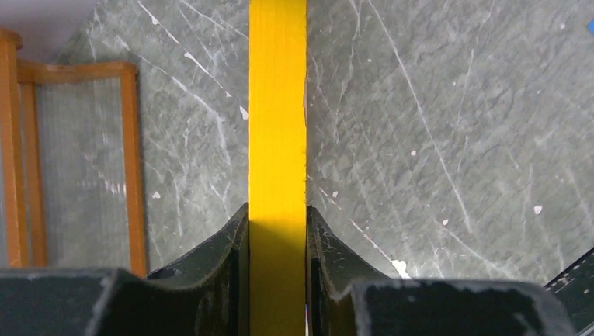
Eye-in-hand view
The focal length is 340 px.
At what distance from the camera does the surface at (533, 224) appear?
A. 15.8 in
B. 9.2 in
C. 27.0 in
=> A
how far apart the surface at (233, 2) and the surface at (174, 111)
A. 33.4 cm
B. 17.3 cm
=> B
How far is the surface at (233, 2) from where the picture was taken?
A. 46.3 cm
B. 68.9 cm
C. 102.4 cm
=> A
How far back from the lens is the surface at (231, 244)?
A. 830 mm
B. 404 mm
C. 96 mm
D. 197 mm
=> C
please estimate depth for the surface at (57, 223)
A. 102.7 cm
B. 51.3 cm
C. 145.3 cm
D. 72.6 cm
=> B
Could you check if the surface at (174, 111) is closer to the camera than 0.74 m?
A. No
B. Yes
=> B
